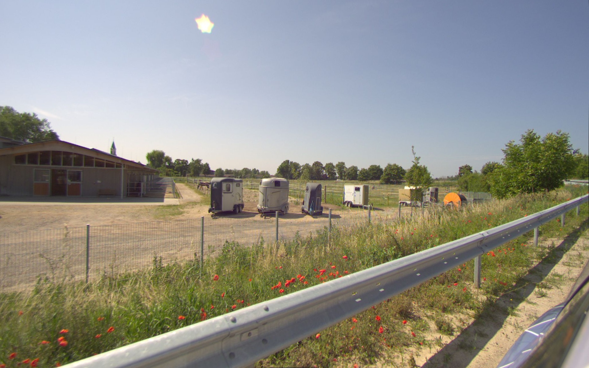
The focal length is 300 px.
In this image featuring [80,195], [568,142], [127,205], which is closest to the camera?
[568,142]

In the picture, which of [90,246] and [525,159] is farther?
[525,159]

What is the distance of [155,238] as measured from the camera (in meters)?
14.0

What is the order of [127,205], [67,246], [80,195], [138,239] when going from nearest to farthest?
[67,246] < [138,239] < [127,205] < [80,195]

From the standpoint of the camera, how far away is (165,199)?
111ft

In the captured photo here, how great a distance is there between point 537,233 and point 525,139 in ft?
54.8

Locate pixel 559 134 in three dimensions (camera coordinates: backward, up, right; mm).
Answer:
(-17827, 2583, 15711)

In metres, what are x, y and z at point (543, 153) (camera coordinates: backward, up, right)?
(-18.50, 1.56, 15.33)

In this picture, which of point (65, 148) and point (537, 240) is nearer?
point (537, 240)

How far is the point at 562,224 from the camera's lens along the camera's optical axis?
9.83 m

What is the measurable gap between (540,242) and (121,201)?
3124 cm

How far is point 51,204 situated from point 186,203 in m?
10.7

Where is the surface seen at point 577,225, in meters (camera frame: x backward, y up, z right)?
(-9.90, -1.40, 9.32)

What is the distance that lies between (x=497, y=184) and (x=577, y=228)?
527 inches

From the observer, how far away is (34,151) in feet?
91.5

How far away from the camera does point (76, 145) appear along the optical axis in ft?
96.2

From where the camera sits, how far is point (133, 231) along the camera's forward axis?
15.7 m

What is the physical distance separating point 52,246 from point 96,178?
77.1ft

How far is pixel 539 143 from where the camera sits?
738 inches

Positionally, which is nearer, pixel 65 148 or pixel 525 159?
pixel 525 159

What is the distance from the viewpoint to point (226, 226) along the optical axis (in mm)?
18053

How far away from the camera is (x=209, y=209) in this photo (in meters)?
21.2

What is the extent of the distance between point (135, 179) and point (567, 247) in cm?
3899
